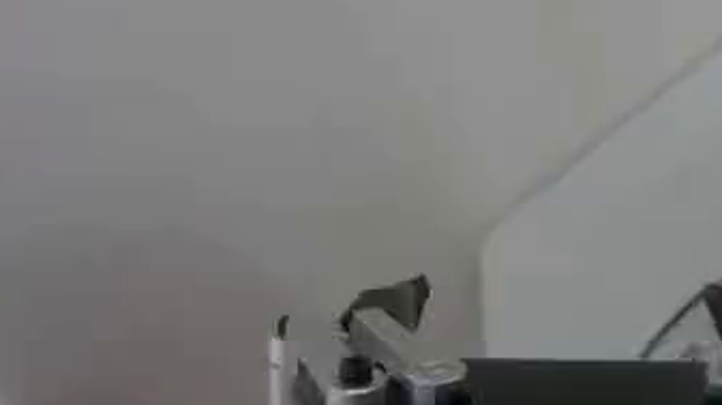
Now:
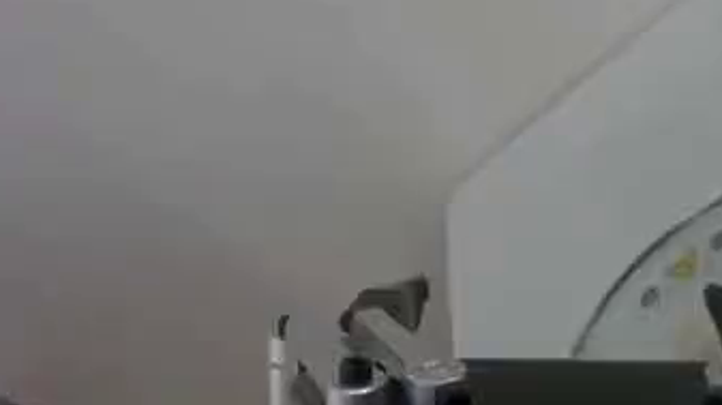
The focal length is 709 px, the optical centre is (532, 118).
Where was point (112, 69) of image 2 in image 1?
[164, 109]
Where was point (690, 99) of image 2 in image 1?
out of view
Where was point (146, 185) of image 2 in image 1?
[190, 221]
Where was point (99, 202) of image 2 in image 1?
[144, 237]
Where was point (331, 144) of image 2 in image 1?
[369, 186]
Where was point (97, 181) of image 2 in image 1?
[143, 216]
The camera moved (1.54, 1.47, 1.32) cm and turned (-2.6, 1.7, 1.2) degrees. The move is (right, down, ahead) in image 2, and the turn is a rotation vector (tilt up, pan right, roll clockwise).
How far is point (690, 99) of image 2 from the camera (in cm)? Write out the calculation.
Match in image 1: out of view, so can't triangulate
Depth: about 56.1 cm
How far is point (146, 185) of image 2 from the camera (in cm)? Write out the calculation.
Match in image 1: (190, 221)
Lens distortion: small
Corrected for the turn = (190, 221) rotated by (2.6, -1.7, -1.2) degrees = (168, 197)
Parallax in x = 168 - 146 = 22 px
Pixels from centre = 168 - 532 = -364 px
Depth = (focal length * move right - pixels from centre * move ahead) / parallax = (709 * 1.54 - (-364) * 1.32) / 22 = (1091.86 - (-480.48)) / 22 = 1572.34 / 22 = 71.5 cm
